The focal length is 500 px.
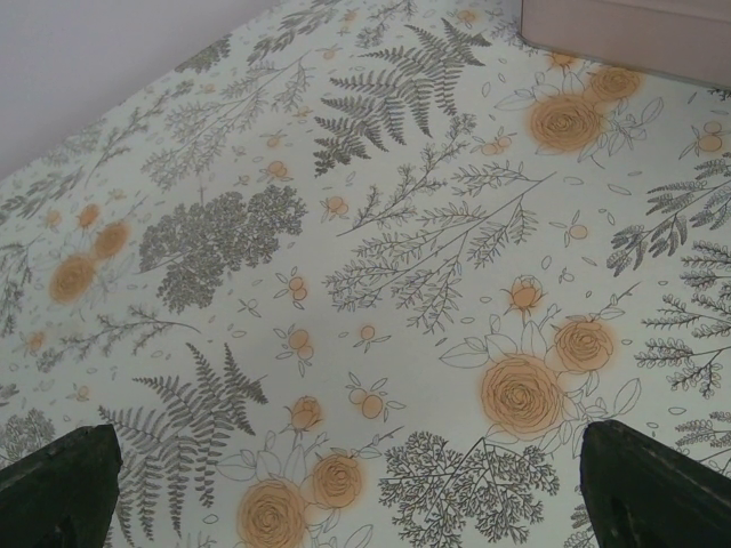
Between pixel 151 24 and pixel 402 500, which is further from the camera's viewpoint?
pixel 151 24

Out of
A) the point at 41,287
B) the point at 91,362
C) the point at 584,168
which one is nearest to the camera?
the point at 584,168

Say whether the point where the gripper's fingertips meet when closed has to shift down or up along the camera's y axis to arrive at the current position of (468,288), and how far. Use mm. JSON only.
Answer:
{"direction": "up", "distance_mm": 26}

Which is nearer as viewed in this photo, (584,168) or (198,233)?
(584,168)

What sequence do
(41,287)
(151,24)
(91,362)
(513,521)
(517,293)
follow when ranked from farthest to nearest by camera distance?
(151,24) > (41,287) > (91,362) > (517,293) > (513,521)

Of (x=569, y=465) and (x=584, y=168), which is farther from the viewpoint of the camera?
(x=584, y=168)

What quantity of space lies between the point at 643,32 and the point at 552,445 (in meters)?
0.24

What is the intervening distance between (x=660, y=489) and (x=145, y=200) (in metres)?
0.38

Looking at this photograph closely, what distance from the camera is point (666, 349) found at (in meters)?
0.25

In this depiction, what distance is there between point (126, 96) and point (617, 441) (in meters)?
0.48

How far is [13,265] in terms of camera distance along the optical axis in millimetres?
381

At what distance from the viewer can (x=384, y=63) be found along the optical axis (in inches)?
14.57

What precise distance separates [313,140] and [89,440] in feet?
0.99

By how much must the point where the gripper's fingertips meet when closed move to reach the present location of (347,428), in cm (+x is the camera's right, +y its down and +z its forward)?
(-0.6, 5.0, 17.3)

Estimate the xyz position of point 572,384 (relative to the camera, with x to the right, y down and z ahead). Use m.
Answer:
(0.103, 0.055, 0.252)

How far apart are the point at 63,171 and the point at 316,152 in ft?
0.77

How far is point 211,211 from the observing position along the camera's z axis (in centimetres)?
35.3

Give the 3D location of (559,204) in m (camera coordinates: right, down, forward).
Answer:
(0.111, -0.040, 0.292)

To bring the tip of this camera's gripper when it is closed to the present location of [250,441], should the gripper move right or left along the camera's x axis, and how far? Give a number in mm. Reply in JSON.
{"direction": "left", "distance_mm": 62}

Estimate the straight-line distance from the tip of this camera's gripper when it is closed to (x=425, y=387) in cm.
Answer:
17.8

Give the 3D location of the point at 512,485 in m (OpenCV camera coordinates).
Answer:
(0.070, 0.101, 0.240)

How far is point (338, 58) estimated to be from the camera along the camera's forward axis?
1.260ft

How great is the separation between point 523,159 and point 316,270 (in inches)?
5.71

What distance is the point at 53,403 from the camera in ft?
1.05

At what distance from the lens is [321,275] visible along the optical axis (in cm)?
31.1

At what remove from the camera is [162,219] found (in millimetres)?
362

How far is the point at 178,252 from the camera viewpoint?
1.132 feet
